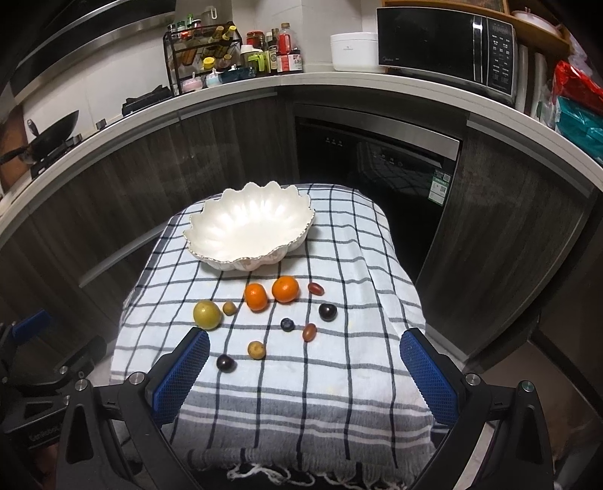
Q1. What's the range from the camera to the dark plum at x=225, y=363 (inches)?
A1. The camera is 11.7 in from the dark plum at x=225, y=363.

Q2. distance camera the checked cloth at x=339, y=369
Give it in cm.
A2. Estimated at 29.7 cm.

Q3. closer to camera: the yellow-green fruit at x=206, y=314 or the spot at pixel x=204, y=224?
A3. The yellow-green fruit at x=206, y=314, it seems.

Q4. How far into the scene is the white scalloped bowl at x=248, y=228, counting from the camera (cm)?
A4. It's about 54.6 cm away.

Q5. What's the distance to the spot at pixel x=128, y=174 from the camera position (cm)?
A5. Estimated at 52.0 cm.

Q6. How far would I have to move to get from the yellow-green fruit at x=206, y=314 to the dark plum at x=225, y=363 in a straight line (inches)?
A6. I'd say 3.4 in.

